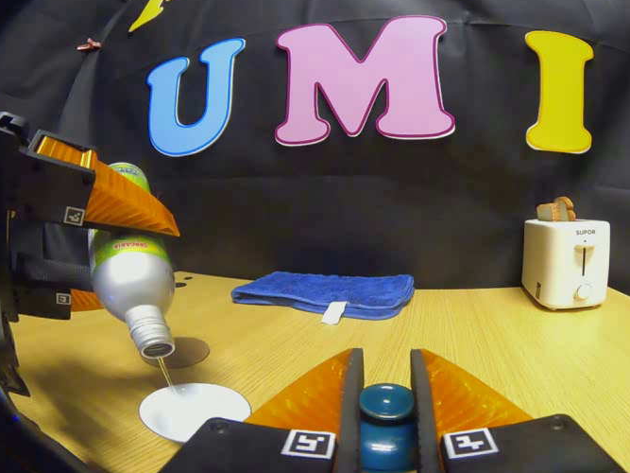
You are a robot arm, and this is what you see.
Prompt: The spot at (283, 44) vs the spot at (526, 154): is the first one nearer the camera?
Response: nope

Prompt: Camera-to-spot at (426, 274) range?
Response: Estimated at 636 mm.

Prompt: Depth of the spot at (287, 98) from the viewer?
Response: It's roughly 605 mm from the lens.

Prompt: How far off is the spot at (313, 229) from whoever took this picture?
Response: Somewhere near 687 mm.

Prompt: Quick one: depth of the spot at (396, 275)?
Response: Maybe 662 mm.

